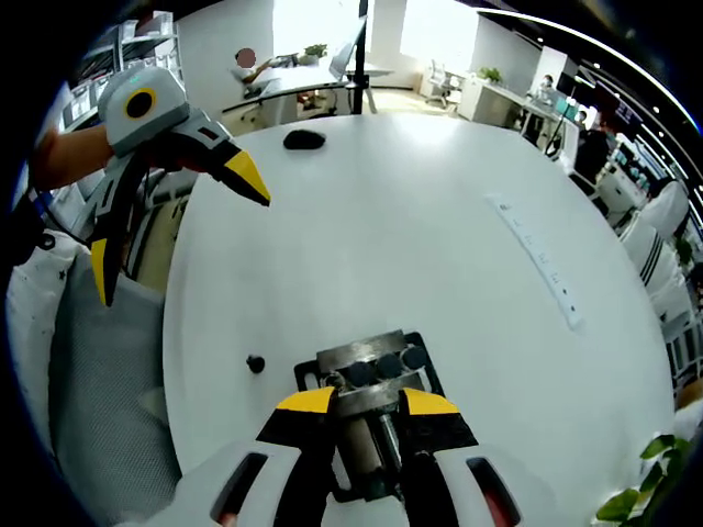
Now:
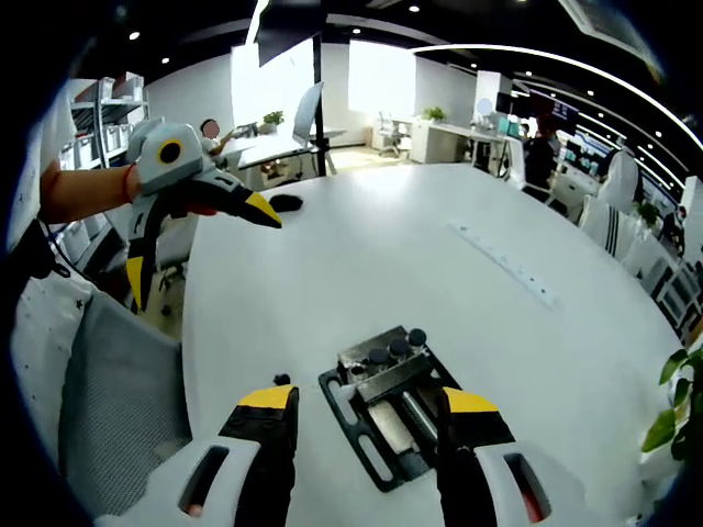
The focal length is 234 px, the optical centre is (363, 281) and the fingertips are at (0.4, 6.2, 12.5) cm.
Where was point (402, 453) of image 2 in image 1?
[369, 474]
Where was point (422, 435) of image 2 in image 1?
[392, 460]
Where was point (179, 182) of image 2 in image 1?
[157, 136]
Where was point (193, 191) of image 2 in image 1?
[174, 145]
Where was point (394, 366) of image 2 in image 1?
[379, 384]
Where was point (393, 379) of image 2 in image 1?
[375, 399]
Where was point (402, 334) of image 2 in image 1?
[399, 343]
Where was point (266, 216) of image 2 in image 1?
[248, 187]
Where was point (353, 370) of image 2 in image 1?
[330, 379]
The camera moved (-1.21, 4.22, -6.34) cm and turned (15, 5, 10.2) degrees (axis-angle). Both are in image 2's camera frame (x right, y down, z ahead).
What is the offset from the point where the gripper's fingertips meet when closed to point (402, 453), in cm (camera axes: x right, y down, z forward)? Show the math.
Match in image 1: (369, 474)
Lens distortion: too large to triangulate
Depth ≈ 16.9 cm
Right of the camera ≈ 3.6 cm
Down from the camera ≈ 15.7 cm
Offset = (right, down, depth) − fingertips = (3.6, 15.7, 16.9) − (0.4, 6.2, 12.5) = (3.2, 9.5, 4.4) cm
Is that point where the fingertips would close? no
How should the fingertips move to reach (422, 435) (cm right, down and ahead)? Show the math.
Match in image 1: (392, 460)
Lens distortion: too large to triangulate
Depth ≈ 18.0 cm
Right of the camera ≈ 5.5 cm
Down from the camera ≈ 14.4 cm
Offset = (right, down, depth) − fingertips = (5.5, 14.4, 18.0) − (0.4, 6.2, 12.5) = (5.1, 8.2, 5.5) cm
Is that point where the fingertips would close? no
